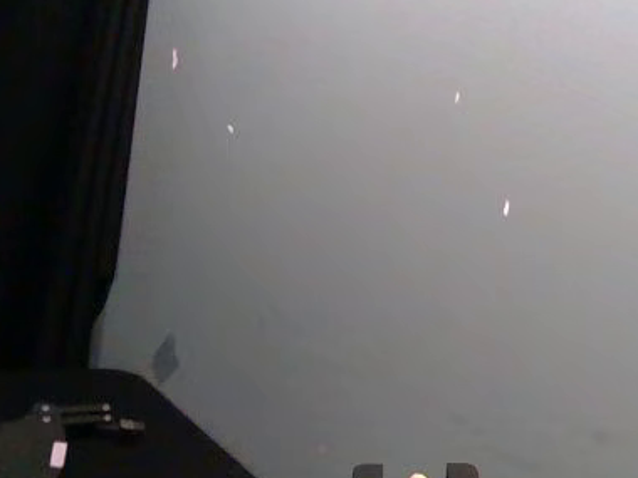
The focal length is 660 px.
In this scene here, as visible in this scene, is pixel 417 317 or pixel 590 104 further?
pixel 417 317

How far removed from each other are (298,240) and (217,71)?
0.29 m

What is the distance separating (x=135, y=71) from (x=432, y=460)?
0.76 m

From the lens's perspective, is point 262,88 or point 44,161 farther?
point 44,161

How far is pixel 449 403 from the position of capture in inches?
21.65

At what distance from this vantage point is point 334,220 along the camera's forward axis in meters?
0.68

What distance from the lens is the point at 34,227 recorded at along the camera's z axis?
1046 mm

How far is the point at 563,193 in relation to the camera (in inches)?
19.20

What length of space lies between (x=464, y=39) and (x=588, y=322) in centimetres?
27.0

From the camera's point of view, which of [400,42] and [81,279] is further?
[81,279]

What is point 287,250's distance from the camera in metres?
0.74

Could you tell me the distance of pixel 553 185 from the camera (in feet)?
1.62

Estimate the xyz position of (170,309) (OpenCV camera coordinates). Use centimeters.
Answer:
(-20.2, 9.8, 93.0)

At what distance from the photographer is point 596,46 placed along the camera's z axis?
1.570 feet

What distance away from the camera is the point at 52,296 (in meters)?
1.04

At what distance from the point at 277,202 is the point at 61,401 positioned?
37.3 centimetres

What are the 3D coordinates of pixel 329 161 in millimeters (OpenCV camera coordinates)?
(13, -80, 697)

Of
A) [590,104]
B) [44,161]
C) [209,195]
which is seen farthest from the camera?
[44,161]

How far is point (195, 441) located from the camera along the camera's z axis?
79.6 cm

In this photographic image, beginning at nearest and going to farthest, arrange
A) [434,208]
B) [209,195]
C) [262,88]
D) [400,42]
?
[434,208] → [400,42] → [262,88] → [209,195]

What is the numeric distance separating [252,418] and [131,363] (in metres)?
0.32

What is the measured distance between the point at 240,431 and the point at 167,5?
629 mm

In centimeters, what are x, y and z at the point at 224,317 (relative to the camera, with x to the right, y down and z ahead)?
(-11.5, 9.8, 82.6)
